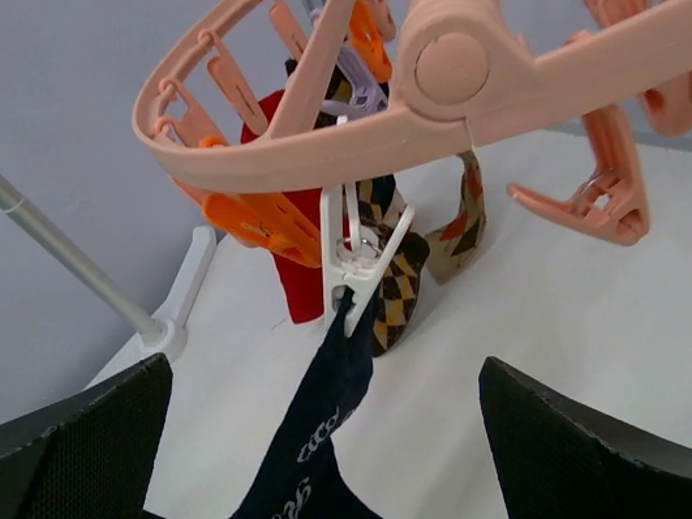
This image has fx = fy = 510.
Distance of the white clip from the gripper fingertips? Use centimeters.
The white clip sits 4 centimetres from the gripper's fingertips.
